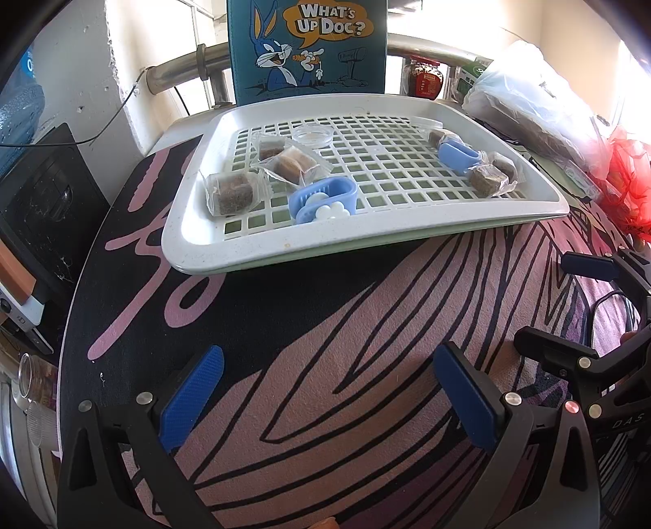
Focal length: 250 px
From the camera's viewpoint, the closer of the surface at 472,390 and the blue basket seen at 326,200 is the surface at 472,390.
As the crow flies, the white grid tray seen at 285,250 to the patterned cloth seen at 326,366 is 2.2 inches.
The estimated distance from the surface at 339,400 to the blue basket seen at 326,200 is 3.9 inches.
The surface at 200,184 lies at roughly 5.7 inches from the camera.
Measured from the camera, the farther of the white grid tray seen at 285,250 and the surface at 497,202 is the surface at 497,202.
